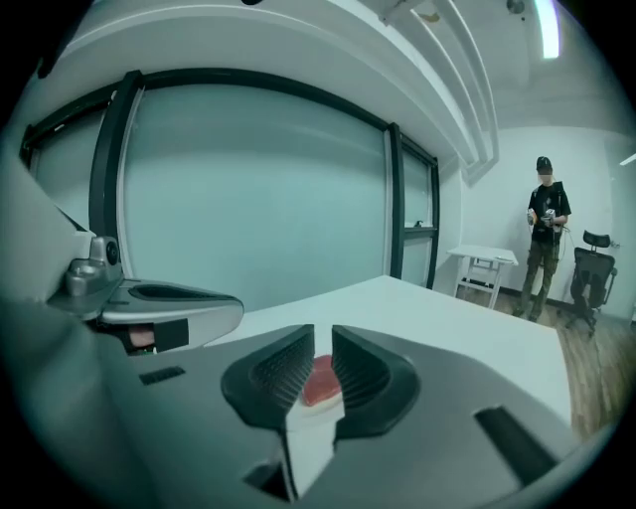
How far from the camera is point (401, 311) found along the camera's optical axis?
1.167ft

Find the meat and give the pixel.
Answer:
(321, 383)

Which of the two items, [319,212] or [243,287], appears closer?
[243,287]

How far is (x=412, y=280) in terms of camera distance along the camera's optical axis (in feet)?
5.26

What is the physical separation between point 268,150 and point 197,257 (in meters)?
0.59

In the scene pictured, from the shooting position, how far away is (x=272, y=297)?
2.483 ft

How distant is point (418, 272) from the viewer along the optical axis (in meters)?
1.66

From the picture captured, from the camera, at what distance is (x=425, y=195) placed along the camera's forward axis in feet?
4.84

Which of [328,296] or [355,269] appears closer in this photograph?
[328,296]

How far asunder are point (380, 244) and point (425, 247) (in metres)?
0.98

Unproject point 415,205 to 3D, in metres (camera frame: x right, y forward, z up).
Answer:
(0.989, 1.371, 0.506)

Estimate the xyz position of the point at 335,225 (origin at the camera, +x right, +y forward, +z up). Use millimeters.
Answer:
(89, 889, 173)

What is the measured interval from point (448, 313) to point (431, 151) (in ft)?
6.08

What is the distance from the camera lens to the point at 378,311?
0.36 m

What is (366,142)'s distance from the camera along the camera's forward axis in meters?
0.91

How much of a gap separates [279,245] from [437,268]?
199.5cm

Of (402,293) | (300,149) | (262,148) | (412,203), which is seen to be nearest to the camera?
(402,293)

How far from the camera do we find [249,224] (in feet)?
2.11
